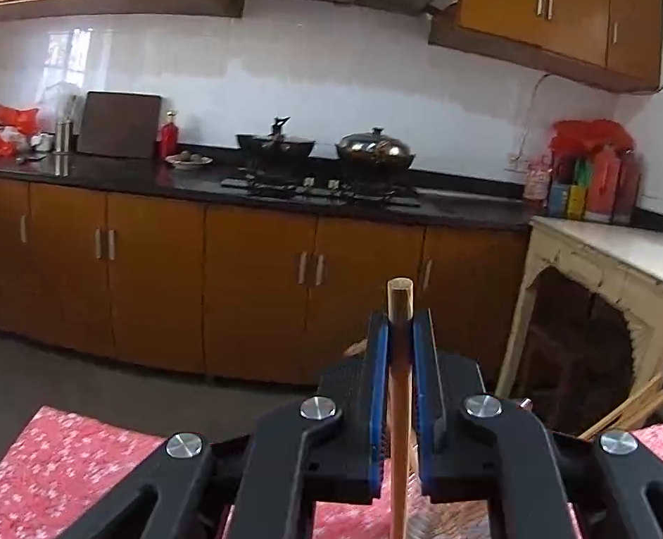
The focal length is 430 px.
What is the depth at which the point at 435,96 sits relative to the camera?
1863 mm

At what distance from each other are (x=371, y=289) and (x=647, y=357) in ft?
3.08

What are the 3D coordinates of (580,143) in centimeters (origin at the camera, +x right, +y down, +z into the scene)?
(116.5, -57.9, 174.6)

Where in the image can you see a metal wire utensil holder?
(453, 538)

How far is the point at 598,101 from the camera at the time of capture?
1.89 metres

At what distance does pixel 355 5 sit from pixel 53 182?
4.879 ft

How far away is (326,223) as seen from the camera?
1.45m

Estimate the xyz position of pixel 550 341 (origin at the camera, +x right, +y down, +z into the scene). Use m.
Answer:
(0.699, 0.252, 1.277)

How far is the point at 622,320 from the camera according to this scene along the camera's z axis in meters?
1.42

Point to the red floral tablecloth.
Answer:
(73, 468)

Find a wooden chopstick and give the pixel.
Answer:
[398, 461]

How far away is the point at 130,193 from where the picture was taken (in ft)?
4.50

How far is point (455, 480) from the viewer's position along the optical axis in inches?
2.69

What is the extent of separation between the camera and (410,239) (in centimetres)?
147.9

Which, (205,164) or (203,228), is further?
(205,164)

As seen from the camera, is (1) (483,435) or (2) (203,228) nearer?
(1) (483,435)

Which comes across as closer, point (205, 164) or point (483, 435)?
point (483, 435)

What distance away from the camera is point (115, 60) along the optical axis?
5.702ft

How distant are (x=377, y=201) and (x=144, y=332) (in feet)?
3.32

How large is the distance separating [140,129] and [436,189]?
1416 millimetres
